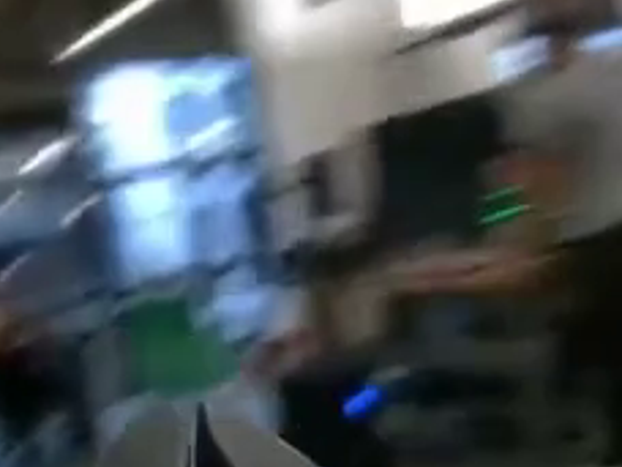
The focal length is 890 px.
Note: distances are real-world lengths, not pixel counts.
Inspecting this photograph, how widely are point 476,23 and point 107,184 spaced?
5.390ft

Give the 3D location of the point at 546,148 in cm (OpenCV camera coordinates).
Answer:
(77.5, -28.0, 329.3)

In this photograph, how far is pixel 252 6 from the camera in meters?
4.028

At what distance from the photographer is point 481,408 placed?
11.338ft

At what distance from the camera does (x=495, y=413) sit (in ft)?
11.288

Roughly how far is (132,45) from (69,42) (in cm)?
27.2

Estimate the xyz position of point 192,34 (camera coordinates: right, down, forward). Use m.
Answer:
(-0.527, -0.865, 3.919)

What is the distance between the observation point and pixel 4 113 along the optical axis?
347.2cm

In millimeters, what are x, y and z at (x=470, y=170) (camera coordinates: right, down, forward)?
(537, -215, 3350)

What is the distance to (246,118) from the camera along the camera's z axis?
13.144ft

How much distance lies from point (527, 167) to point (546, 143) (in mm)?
100

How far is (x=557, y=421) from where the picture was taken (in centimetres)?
334.9

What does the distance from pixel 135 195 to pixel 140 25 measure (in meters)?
0.734

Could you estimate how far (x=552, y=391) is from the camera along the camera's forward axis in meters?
3.345

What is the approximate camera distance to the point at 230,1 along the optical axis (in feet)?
13.134

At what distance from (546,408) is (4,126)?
230.7 cm

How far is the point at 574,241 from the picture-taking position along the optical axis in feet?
10.747
